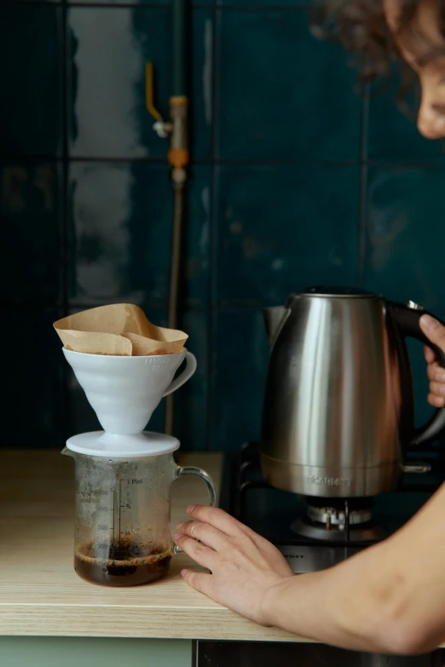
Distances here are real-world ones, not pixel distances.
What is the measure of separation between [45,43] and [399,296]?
26.6 inches

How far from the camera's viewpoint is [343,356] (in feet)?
3.02

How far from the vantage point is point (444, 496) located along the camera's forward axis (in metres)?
0.57

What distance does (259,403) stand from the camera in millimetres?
1295

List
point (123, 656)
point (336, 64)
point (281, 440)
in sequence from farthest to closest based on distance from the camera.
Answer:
point (336, 64) > point (281, 440) > point (123, 656)

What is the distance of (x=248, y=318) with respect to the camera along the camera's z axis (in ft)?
4.21

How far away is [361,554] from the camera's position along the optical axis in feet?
2.10

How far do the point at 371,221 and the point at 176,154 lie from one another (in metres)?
0.32

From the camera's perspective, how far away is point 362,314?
36.6 inches

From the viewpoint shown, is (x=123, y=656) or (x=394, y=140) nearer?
(x=123, y=656)

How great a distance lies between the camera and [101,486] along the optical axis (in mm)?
795

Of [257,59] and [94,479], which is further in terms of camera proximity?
[257,59]

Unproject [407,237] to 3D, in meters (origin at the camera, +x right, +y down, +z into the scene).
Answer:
(0.29, -0.15, 1.27)

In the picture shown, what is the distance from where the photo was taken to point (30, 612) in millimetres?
726

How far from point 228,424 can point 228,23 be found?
0.62 m

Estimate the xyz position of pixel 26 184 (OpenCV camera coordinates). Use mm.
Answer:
(-308, -234, 1265)

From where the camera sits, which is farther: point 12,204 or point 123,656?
point 12,204

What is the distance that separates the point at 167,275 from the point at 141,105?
267mm

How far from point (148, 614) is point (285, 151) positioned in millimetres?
773

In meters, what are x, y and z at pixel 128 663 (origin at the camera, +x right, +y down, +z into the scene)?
(-0.09, 0.31, 0.75)

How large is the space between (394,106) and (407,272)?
0.26 metres

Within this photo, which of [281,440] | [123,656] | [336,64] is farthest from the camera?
[336,64]

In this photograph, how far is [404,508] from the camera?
1.04 metres
